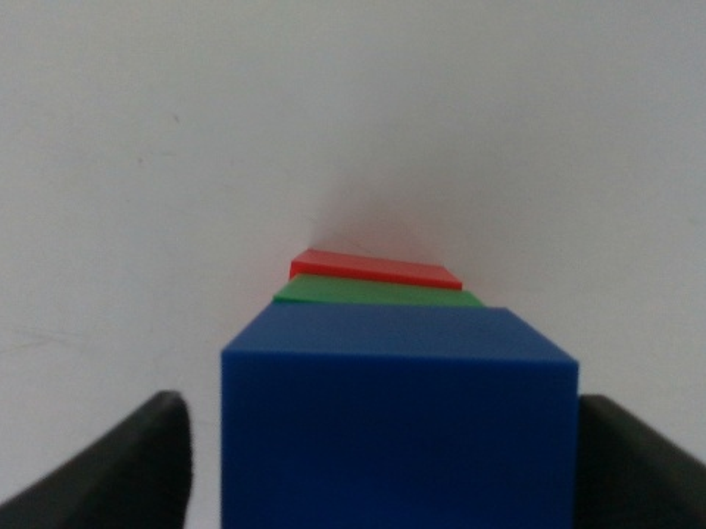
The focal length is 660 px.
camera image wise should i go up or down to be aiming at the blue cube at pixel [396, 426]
up
